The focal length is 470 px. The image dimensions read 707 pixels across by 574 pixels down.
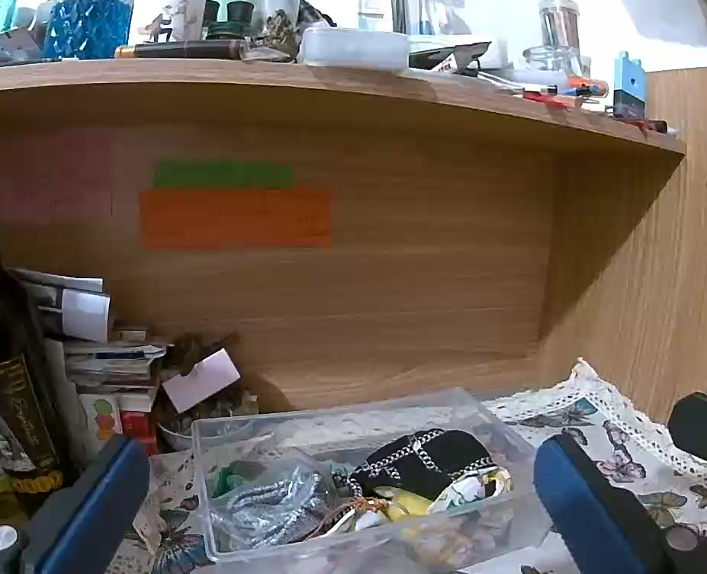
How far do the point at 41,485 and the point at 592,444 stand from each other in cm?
53.5

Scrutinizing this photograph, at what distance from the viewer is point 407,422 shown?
447mm

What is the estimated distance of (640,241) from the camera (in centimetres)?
47.0

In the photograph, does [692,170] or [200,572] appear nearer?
[200,572]

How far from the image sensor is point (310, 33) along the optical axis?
24.3 centimetres

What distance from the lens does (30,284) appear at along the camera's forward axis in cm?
30.5

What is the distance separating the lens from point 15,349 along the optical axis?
0.265 m

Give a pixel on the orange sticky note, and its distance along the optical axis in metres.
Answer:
(236,218), 0.481 metres

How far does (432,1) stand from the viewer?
0.458 metres

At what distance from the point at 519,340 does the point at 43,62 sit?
0.643 m

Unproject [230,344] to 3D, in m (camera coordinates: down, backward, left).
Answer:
(0.063, -0.507, 0.136)

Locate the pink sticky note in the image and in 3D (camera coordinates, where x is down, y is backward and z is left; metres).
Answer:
[51, 184], at (-0.109, -0.402, 0.309)

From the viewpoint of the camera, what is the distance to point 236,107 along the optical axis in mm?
342

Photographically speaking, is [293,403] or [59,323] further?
[293,403]

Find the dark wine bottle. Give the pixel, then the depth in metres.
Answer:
[0,363], 0.253 metres

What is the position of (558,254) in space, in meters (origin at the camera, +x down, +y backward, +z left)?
(-0.047, -0.609, -0.285)

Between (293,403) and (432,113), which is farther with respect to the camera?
(293,403)

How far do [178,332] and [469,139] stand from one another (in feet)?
1.313

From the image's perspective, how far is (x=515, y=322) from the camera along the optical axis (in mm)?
636

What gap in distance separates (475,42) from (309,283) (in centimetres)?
32.5
